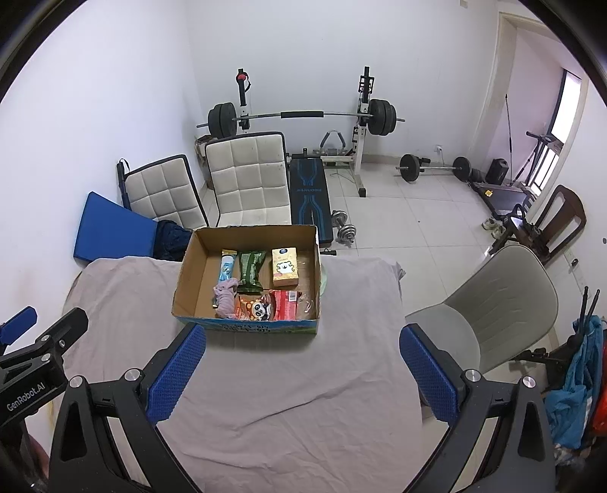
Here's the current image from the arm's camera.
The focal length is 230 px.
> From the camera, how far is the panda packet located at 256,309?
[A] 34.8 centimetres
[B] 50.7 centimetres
B
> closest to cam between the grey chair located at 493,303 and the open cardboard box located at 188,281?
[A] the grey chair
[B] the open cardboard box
B
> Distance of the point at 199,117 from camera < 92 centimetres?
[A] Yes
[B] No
B
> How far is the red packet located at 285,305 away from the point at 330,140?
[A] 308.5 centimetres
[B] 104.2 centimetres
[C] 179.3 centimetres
C
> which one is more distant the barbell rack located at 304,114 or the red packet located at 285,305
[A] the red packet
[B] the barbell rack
B
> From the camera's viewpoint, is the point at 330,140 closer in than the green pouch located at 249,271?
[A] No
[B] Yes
A
